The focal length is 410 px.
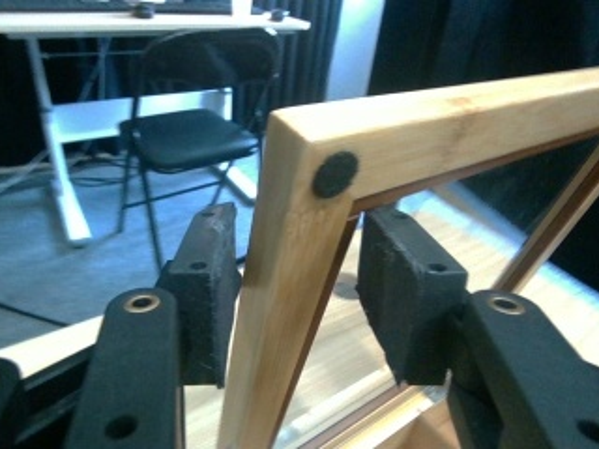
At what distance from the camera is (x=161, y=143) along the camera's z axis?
3.785 feet

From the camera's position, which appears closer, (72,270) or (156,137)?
(156,137)

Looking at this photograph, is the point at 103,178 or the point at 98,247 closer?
the point at 98,247

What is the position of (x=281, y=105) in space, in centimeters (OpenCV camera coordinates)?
(-10.6, -66.8, 228.8)

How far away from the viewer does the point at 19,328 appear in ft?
3.495

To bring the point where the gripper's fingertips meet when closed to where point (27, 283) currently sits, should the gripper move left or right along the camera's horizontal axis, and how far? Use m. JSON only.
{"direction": "left", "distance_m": 0.857}

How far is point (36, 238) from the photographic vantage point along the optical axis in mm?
1377

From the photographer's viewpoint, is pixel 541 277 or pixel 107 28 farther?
pixel 107 28

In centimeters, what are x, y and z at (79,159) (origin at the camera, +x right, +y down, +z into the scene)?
(-104.5, -30.7, 183.6)

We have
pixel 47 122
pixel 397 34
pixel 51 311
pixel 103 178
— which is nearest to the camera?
pixel 51 311

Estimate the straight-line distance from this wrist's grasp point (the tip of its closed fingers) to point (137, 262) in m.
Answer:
1.355

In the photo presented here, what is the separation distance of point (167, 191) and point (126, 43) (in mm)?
636

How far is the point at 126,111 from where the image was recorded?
5.149ft

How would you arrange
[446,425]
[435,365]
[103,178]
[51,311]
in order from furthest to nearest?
[103,178] → [51,311] → [446,425] → [435,365]

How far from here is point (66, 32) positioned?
109.9 cm

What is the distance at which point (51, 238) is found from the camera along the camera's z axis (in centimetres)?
138.7

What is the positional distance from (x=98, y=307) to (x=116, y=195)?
0.653 meters

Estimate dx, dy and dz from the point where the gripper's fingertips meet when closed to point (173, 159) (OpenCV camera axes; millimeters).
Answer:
(-351, -187, 989)

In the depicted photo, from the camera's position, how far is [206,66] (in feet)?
3.472

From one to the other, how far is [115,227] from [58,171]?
315mm

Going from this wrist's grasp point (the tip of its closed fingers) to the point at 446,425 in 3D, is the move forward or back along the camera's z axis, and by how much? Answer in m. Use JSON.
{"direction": "forward", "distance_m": 0.168}

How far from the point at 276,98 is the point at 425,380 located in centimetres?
227.6

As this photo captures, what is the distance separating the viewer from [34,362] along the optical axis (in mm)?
351

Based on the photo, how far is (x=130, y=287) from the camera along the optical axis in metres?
1.250

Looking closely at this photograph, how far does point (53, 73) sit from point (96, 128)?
30.2 centimetres

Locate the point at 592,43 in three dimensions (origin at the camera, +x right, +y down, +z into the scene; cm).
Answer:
(74.4, -46.2, 110.7)

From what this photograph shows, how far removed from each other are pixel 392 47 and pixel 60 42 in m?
1.238
